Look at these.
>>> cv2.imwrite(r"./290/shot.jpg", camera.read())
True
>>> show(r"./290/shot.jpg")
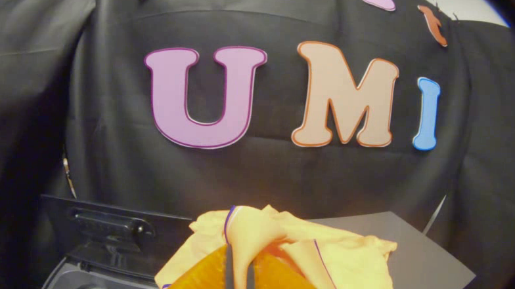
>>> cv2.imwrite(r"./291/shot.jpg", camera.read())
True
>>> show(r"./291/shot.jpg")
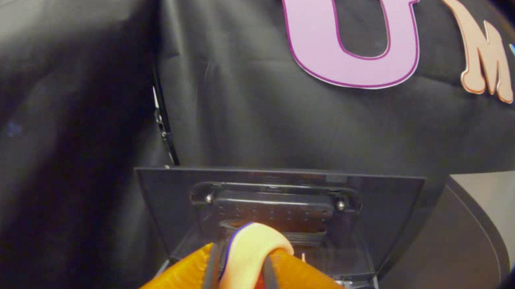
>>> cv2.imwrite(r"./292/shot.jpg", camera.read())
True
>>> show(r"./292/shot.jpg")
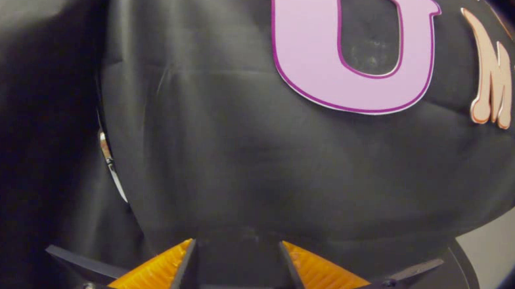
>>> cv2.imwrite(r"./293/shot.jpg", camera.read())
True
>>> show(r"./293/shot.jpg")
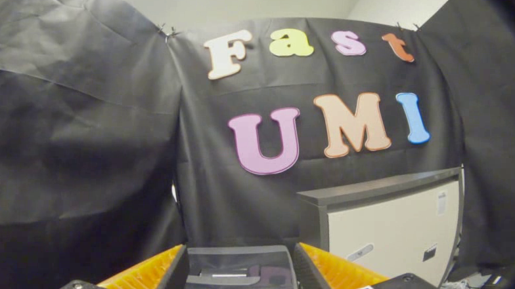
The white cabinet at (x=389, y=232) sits 12.3 inches from the camera.
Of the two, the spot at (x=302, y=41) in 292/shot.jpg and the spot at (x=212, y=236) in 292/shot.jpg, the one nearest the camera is the spot at (x=302, y=41) in 292/shot.jpg.
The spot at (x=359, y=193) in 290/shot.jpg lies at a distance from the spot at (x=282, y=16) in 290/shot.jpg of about 23.5 inches.
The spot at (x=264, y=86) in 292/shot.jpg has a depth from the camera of 12.5 inches.
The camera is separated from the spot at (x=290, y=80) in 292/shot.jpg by 12.3 inches.
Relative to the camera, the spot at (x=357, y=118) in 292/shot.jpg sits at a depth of 12.4 inches.
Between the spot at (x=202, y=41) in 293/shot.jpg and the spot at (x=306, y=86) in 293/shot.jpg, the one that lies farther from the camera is the spot at (x=202, y=41) in 293/shot.jpg.
